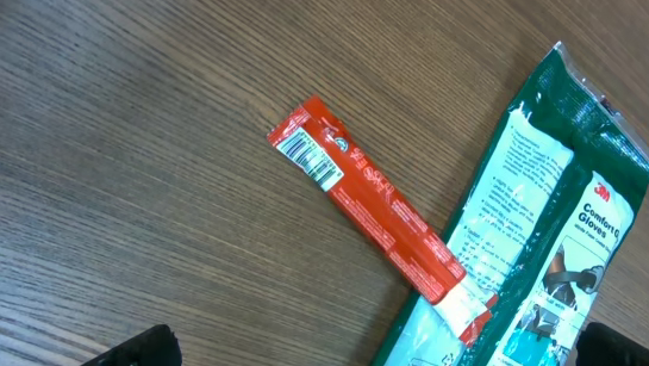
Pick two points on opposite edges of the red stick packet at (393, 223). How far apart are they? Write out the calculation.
True size ≈ 16.0 cm
Opposite edges: (290, 115), (486, 319)
Apparent size = √((486 − 290)² + (319 − 115)²) = 283 px
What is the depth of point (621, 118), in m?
0.267
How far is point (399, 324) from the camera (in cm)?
21.8
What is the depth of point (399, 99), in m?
0.212
